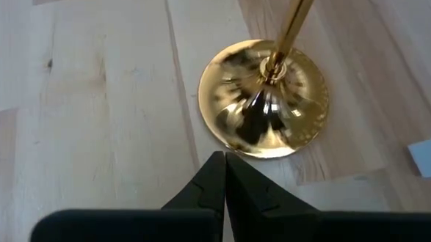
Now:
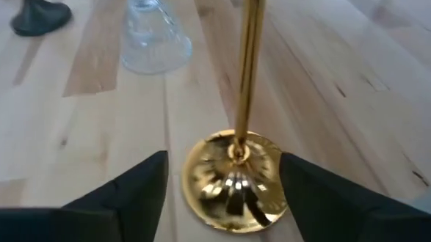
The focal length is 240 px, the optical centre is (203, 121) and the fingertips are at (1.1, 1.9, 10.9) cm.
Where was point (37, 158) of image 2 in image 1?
[22, 85]
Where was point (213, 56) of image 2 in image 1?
out of view
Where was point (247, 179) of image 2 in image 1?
[279, 103]
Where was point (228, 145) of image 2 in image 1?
[259, 60]
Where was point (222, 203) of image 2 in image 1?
[246, 125]
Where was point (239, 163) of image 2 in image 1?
[271, 81]
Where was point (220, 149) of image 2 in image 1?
[248, 65]
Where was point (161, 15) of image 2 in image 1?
out of view
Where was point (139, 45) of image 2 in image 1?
out of view
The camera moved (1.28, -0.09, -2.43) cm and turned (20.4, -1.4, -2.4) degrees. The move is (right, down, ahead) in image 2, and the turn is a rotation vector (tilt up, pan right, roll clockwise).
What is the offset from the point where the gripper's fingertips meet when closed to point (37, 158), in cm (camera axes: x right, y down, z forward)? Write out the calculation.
In image 1: (22, 85)
Lens distortion: small
Without the rotation = (22, 85) rotated by (-20.4, 1.4, 2.4) degrees = (30, 164)
Shift in x = 30 - 37 = -7 px, too small to triangulate
Depth: about 16.7 cm
Right of the camera: about -11.7 cm
Down from the camera: about 2.5 cm
From the fingertips = (right, down, depth) - fingertips = (-11.7, 2.5, 16.7) - (1.1, 1.9, 10.9) = (-12.8, 0.6, 5.8) cm
Would closing now pinch that exact spot? no
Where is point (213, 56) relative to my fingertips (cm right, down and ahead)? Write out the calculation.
In image 1: out of view, so can't triangulate
Depth: about 22.7 cm
Right of the camera = (x - centre x) * depth / focal length = (213 - 203) * 22.7 / 240 = 0.9 cm
Down from the camera = (y - centre y) * depth / focal length = (56 - 121) * 22.7 / 240 = -6.1 cm
From the fingertips = (right, down, depth) - fingertips = (0.9, -6.1, 22.7) - (1.1, 1.9, 10.9) = (-0.2, -8.0, 11.8) cm
Would closing now pinch that exact spot? no
